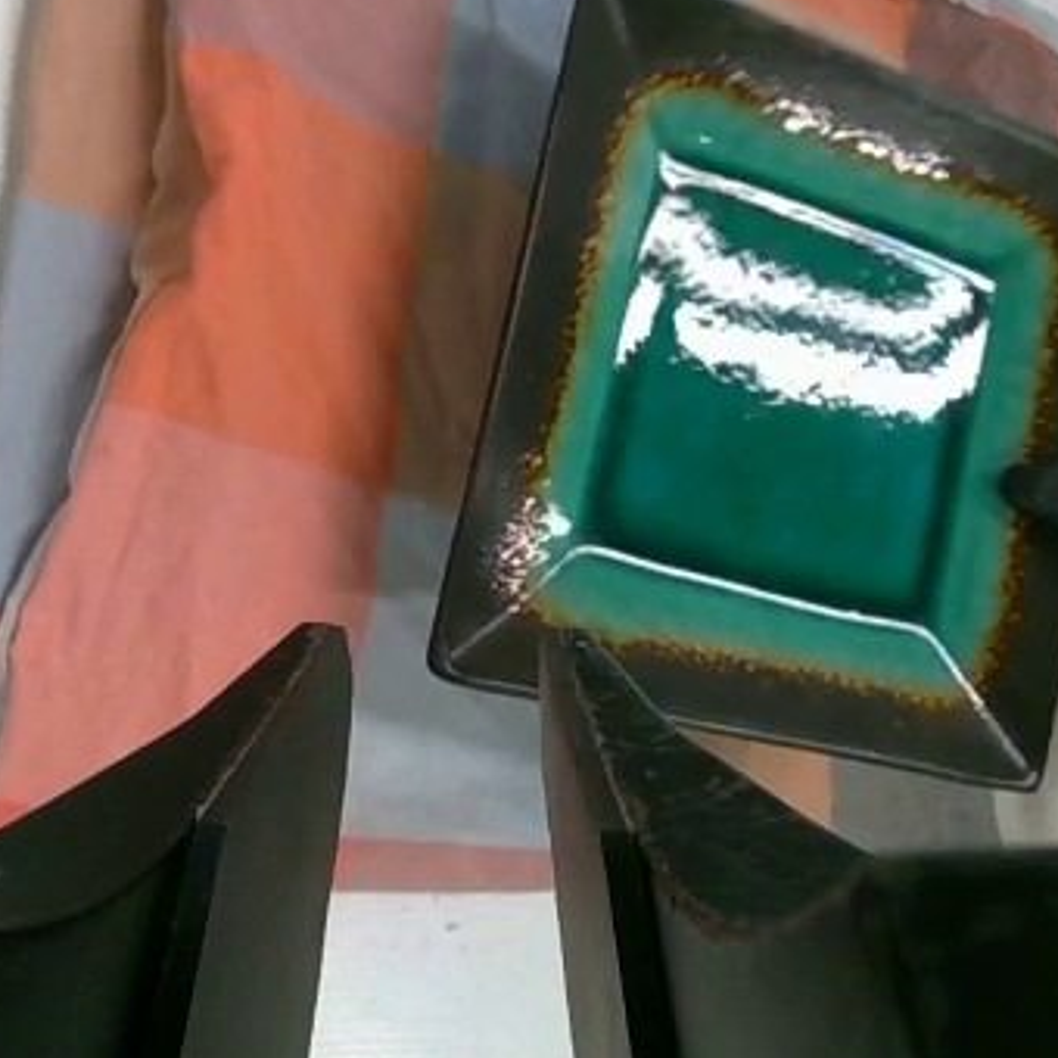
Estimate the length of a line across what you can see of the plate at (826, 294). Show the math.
Physical size ≈ 20.3 cm
Opposite edges: (732, 730), (866, 62)
Size in pixels = √((866 - 732)² + (730 - 62)²) = 681 px
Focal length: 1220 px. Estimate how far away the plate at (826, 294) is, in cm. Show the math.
Distance from the camera = focal length · physical size / size in pixels = 1220 · 20.3 / 681 = 36.4 cm
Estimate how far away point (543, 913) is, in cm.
40.0
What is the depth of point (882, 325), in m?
0.380
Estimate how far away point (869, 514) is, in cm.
37.9
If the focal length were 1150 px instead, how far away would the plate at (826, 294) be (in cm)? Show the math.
Distance from the camera = focal length · physical size / size in pixels = 1150 · 20.3 / 681 = 34.3 cm
